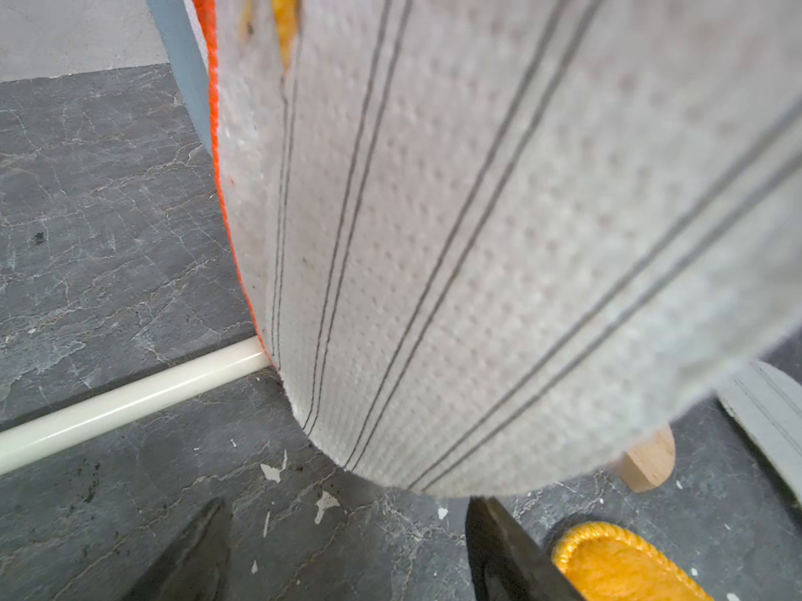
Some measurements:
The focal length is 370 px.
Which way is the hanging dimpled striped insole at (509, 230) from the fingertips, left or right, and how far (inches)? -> right 0.7
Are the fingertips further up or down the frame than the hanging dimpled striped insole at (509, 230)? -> down
